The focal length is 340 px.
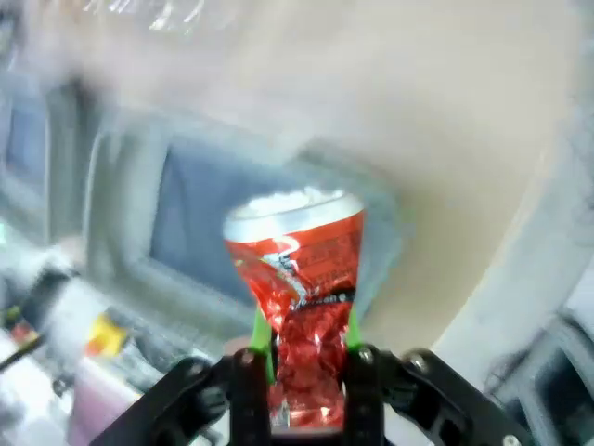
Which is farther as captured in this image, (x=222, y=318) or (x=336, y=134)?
(x=222, y=318)

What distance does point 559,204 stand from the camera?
3.328 feet

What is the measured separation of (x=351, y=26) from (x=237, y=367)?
11.73 inches

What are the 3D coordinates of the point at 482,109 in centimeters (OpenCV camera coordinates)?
(17.2, -11.2, 26.6)

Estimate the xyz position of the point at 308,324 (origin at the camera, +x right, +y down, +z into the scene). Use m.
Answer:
(0.004, 0.032, 0.111)

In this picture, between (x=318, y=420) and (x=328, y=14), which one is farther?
(x=328, y=14)

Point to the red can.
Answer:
(299,266)

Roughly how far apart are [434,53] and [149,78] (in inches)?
11.94

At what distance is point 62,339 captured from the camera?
75.0cm

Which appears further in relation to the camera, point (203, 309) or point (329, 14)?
point (203, 309)

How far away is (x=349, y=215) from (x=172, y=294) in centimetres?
33.6

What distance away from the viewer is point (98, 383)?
0.652 metres

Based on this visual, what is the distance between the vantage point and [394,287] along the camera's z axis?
1.107ft

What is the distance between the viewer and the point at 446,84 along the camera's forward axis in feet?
0.879

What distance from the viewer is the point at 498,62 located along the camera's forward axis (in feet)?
0.814

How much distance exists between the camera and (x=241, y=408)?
0.082 metres

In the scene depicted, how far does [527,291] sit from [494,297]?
0.509ft

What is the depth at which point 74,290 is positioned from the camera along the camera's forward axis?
0.670 metres
